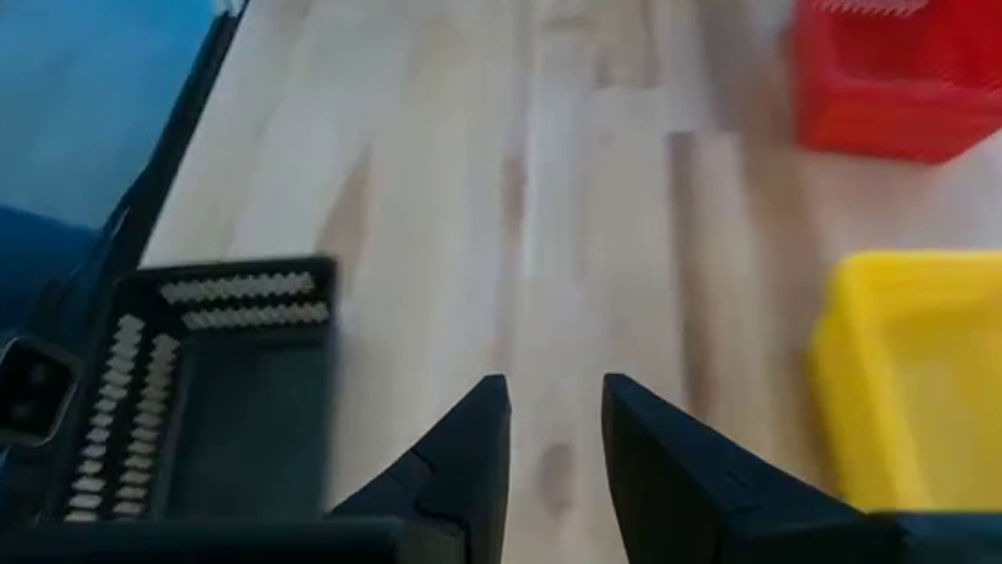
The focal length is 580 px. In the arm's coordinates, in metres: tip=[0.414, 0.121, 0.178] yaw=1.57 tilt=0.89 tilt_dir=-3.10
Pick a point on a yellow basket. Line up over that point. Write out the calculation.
Yellow basket: at (950, 381)
Where the gripper would land: (549, 541)
Gap right in the image ≈ 0.205 m
Gap up in the image ≈ 0.074 m
Image right, in the arm's axes = (cos(yaw), sin(yaw)) = (cos(1.57), sin(1.57)) = (0.001, 1.000)
Image up, in the arm's axes = (-sin(yaw), cos(yaw)) = (-1.000, 0.001)
Move = gap right × image right + gap up × image up = 0.205 × (0.001, 1.000) + 0.074 × (-1.000, 0.001) = (-0.074, 0.205) m
Target = tip + move = (0.414, 0.121) + (-0.074, 0.205) = (0.340, 0.326) m
Distance to move = √((-0.074)² + 0.205²) = 0.218 m
Lined up before the move (within 0.02 m)? 0.218 ≥ 0.02, so no
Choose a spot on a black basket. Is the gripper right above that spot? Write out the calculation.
Black basket: at (207, 397)
Where the gripper would land: (549, 541)
Gap right in the image ≈ -0.173 m
Gap up in the image ≈ 0.068 m
Image right, in the arm's axes = (cos(yaw), sin(yaw)) = (cos(1.57), sin(1.57)) = (0.001, 1.000)
Image up, in the arm's axes = (-sin(yaw), cos(yaw)) = (-1.000, 0.001)
Move = gap right × image right + gap up × image up = -0.173 × (0.001, 1.000) + 0.068 × (-1.000, 0.001) = (-0.068, -0.173) m
Target = tip + move = (0.414, 0.121) + (-0.068, -0.173) = (0.346, -0.052) m
Distance to move = √((-0.068)² + (-0.173)²) = 0.186 m
Lined up (within 0.02 m)? 0.186 ≥ 0.02, so no
